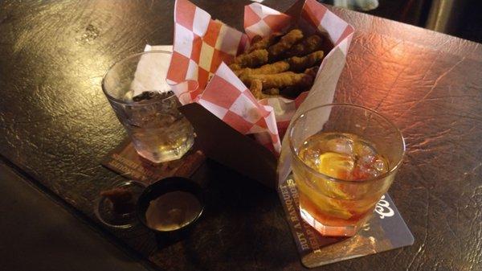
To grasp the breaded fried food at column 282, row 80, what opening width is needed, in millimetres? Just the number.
12
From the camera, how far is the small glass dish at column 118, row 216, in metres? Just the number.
0.508
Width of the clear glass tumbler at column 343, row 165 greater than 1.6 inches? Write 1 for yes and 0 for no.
1
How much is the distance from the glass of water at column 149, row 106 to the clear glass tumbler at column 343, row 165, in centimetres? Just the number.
17.6
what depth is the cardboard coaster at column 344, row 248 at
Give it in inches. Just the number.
18.7
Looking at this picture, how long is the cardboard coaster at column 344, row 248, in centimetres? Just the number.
9.9
